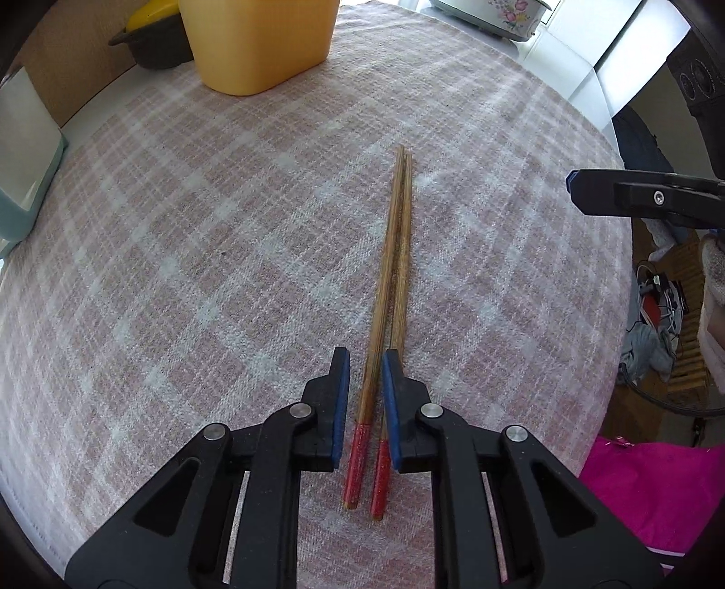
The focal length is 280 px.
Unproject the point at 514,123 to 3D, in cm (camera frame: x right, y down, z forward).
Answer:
(15.7, -17.0, 22.4)

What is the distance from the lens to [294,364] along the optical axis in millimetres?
129

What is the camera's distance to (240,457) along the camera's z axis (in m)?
0.062

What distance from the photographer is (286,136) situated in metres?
0.171

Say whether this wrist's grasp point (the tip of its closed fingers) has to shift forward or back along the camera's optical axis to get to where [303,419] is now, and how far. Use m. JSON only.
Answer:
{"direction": "back", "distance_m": 0.057}

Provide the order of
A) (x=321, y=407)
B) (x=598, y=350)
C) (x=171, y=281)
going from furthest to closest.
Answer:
(x=598, y=350)
(x=171, y=281)
(x=321, y=407)

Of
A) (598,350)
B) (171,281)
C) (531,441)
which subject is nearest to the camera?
(531,441)

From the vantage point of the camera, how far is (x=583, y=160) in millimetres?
240

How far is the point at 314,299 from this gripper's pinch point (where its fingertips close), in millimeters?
39

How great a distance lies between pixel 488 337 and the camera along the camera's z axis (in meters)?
0.149

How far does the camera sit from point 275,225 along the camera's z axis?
149 millimetres

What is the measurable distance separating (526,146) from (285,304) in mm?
260

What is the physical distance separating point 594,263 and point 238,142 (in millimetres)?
305

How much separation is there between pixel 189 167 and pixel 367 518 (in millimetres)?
241

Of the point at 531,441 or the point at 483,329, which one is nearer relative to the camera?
the point at 531,441

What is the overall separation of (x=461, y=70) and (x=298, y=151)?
0.252 metres

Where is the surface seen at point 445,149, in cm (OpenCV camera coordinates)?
(6.3, -10.5, 19.0)

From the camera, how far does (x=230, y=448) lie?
0.208ft

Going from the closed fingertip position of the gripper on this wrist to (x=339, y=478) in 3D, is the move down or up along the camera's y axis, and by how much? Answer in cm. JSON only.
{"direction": "down", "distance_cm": 6.0}

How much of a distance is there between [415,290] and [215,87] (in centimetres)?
23.8

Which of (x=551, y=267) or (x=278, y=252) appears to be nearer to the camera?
(x=278, y=252)

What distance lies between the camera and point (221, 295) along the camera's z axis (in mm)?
133

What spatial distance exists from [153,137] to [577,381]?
0.378 m

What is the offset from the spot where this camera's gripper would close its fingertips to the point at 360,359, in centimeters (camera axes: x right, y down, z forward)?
(-0.1, 0.1, 0.5)

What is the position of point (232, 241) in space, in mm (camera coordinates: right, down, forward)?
(-73, -25, 143)

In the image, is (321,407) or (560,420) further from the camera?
(560,420)

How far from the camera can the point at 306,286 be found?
0.465ft
